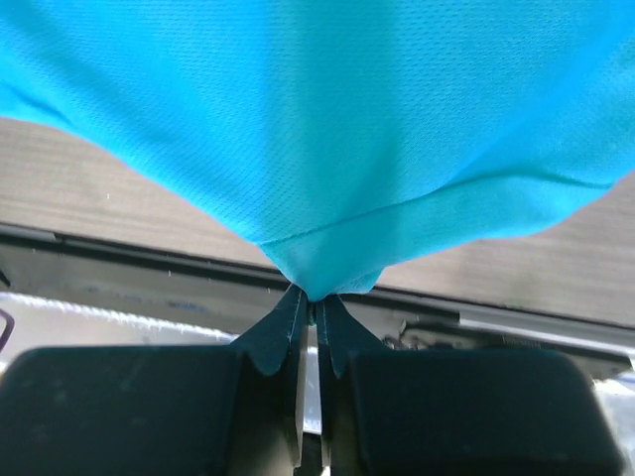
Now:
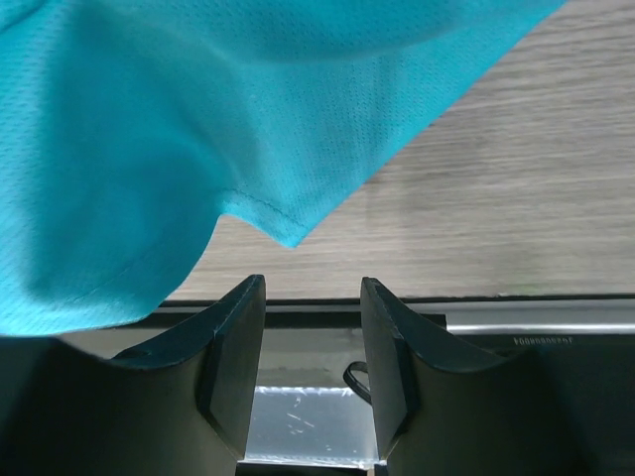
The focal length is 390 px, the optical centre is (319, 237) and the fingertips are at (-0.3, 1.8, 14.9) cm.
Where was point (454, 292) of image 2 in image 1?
[476, 297]
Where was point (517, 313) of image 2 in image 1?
[511, 319]
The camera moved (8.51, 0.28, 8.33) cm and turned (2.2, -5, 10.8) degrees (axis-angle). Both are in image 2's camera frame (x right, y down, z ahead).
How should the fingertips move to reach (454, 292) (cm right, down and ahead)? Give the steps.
In image 1: (476, 297)
Lens distortion: small
Corrected for the turn = (476, 297) rotated by (-2.2, 5, -10.8) degrees = (528, 280)
Disparity in x = 528 - 454 = 74 px
Pixels from centre = 528 - 319 = 209 px
Depth = (focal length * move right - pixels from centre * move ahead) / disparity = (390 * 8.51 - 209 * 8.33) / 74 = (3318.9 - 1740.97) / 74 = 1577.93 / 74 = 21.3 cm
Right of the camera = (x - centre x) * depth / focal length = (454 - 319) * 21.3 / 390 = 7.4 cm
Down from the camera = (y - centre y) * depth / focal length = (292 - 237) * 21.3 / 390 = 3.0 cm
Offset = (right, down, depth) - fingertips = (7.4, 3.0, 21.3) - (-0.3, 1.8, 14.9) = (7.7, 1.2, 6.4) cm
If I closed now, would that point be between the fingertips? no
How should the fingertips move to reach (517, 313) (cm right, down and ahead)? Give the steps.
In image 1: (511, 319)
Lens distortion: small
Corrected for the turn = (511, 319) rotated by (-2.2, 5, -10.8) degrees = (571, 296)
Disparity in x = 571 - 517 = 54 px
Pixels from centre = 571 - 319 = 252 px
Depth = (focal length * move right - pixels from centre * move ahead) / disparity = (390 * 8.51 - 252 * 8.33) / 54 = (3318.9 - 2099.16) / 54 = 1219.74 / 54 = 22.6 cm
Right of the camera ~ 11.6 cm
Down from the camera ~ 4.5 cm
Offset = (right, down, depth) - fingertips = (11.6, 4.5, 22.6) - (-0.3, 1.8, 14.9) = (11.9, 2.7, 7.7) cm
If I closed now, would that point be between the fingertips? no
